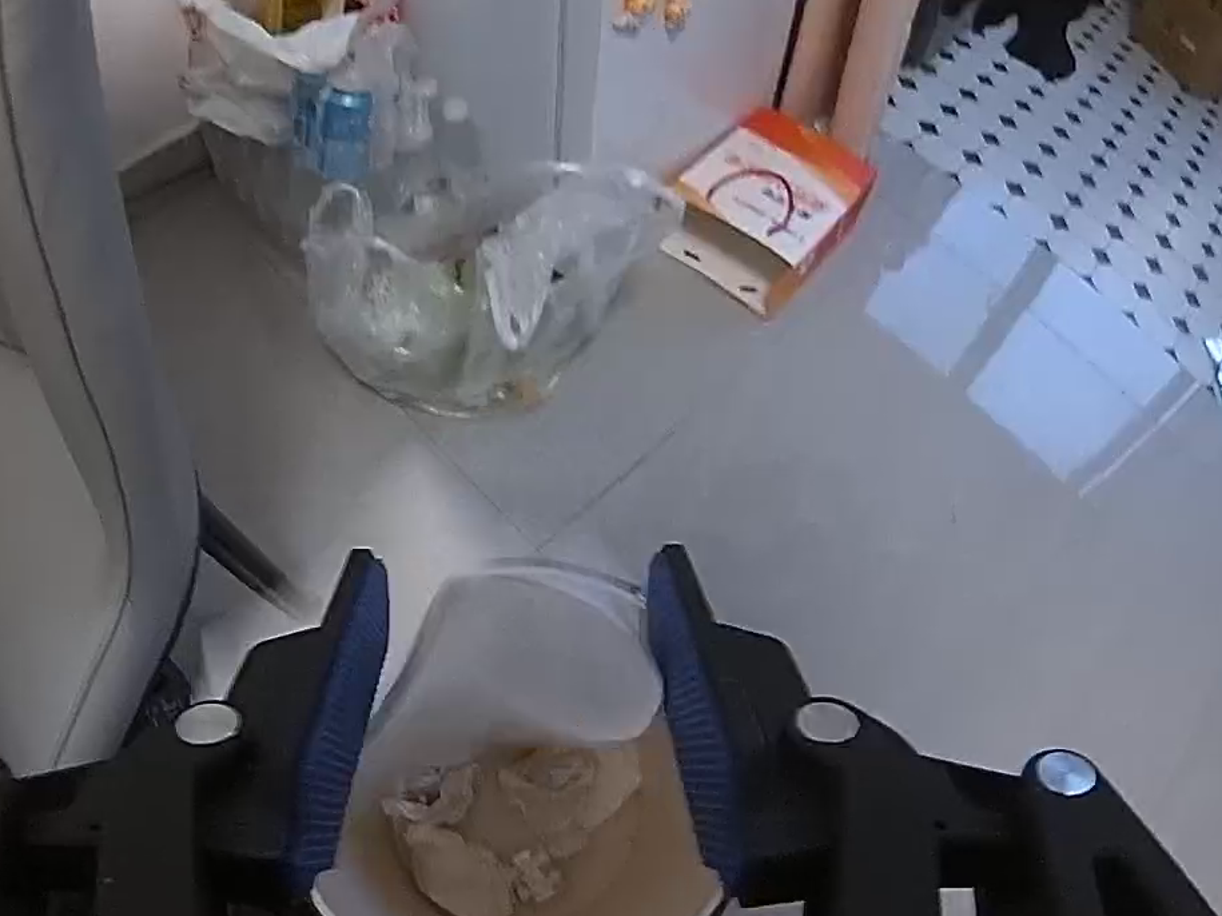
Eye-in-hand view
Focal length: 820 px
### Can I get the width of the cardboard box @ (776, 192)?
21.7 cm.

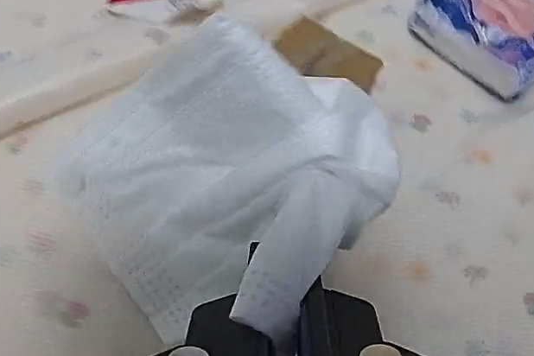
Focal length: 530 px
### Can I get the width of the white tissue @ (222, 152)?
7.1 cm.

